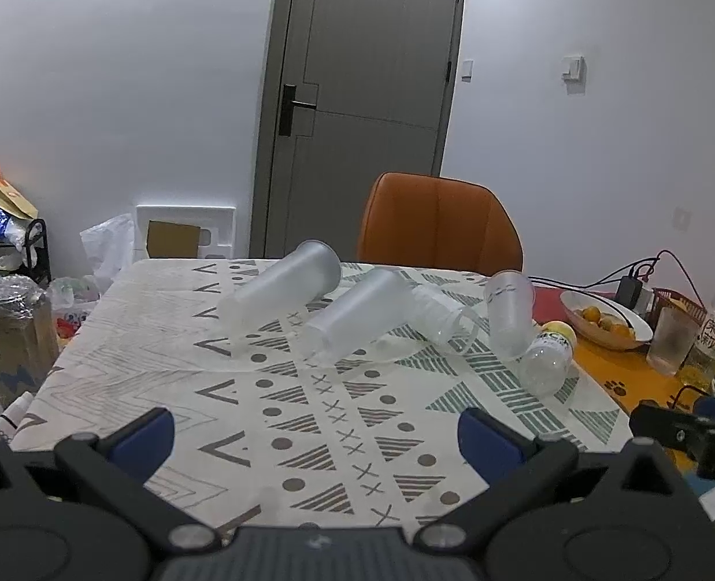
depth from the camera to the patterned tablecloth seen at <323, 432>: 380 millimetres.
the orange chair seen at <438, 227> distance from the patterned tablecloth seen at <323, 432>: 837 millimetres.
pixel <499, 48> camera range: 1523 millimetres.
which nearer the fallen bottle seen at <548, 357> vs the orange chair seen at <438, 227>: The fallen bottle.
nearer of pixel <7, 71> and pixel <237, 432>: Pixel <237, 432>.
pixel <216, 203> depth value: 1821 millimetres.
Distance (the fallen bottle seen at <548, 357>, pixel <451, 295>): 282 millimetres.
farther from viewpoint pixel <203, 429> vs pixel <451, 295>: Pixel <451, 295>.
